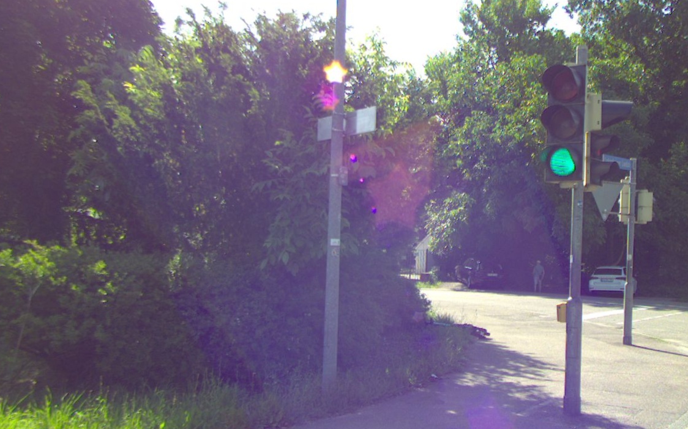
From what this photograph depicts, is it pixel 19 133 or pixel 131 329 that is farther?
pixel 19 133

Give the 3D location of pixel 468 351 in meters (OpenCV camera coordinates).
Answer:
(2.05, 2.16, 9.72)

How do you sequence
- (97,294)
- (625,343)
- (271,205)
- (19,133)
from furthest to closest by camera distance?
(19,133) > (625,343) > (271,205) > (97,294)

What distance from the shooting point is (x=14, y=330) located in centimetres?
619

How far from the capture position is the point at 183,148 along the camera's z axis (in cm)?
707

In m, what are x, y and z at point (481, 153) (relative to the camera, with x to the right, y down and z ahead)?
(7.30, -3.07, 31.91)

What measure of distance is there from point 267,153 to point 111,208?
358 centimetres

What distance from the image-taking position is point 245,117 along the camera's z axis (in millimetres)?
7740

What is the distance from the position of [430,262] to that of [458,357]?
28231 mm

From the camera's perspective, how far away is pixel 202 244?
8248 mm

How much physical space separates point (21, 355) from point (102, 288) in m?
1.61

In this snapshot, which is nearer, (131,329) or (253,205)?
(131,329)

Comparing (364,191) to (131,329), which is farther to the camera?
(364,191)

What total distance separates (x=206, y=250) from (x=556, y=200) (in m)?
21.8

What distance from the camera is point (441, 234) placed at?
98.0 feet

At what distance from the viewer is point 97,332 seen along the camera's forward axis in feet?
19.7

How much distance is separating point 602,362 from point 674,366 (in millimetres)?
1014

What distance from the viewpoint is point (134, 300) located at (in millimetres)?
6580

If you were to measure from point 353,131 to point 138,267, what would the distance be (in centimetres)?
282

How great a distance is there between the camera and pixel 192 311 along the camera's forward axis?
22.4 feet

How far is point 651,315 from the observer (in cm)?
1624

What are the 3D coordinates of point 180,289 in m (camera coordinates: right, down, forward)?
(-1.86, 0.84, 7.10)

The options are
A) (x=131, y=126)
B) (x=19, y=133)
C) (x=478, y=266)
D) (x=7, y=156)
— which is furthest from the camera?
(x=478, y=266)
